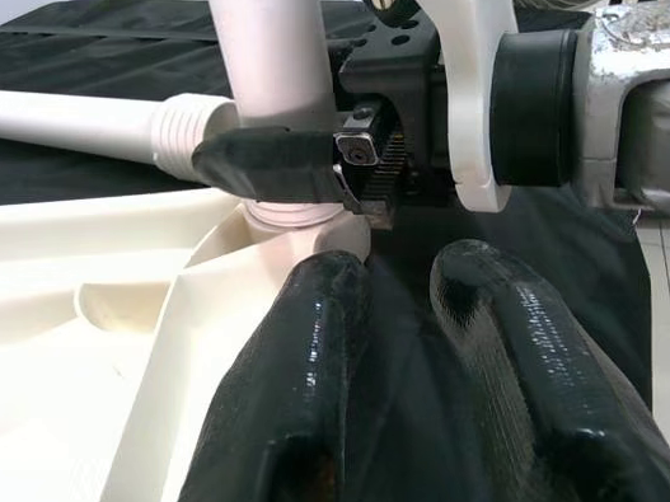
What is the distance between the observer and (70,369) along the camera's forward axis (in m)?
0.189

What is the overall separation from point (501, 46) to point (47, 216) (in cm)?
19.8

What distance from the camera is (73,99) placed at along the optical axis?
311mm

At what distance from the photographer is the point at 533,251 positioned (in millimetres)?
235

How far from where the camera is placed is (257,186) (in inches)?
6.54

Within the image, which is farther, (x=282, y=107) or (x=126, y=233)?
(x=126, y=233)

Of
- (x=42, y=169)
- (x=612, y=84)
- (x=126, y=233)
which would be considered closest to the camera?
(x=612, y=84)

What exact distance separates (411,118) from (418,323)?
0.313 feet

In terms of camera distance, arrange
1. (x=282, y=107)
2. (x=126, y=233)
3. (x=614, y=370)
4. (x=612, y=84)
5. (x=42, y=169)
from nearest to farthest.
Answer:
(x=614, y=370) < (x=612, y=84) < (x=282, y=107) < (x=126, y=233) < (x=42, y=169)

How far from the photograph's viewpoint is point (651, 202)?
0.122m

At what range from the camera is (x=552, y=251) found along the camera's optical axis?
0.237 m

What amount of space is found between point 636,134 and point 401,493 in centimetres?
12.2

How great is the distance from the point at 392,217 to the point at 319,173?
26 millimetres

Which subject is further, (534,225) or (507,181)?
(534,225)

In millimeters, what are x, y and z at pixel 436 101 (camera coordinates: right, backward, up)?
(27, -135, 40)

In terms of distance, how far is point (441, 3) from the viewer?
0.112 m

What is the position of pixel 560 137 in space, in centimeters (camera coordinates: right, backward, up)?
(5.6, -12.6, 2.9)

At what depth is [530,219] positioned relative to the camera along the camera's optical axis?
25.2 centimetres

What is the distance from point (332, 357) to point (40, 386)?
6.36 inches

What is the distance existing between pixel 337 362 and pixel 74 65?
51.4 centimetres

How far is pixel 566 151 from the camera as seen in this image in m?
0.129

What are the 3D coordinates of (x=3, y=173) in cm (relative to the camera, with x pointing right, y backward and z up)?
(-19.9, -31.7, 4.7)

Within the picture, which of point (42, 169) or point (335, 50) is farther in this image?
point (42, 169)
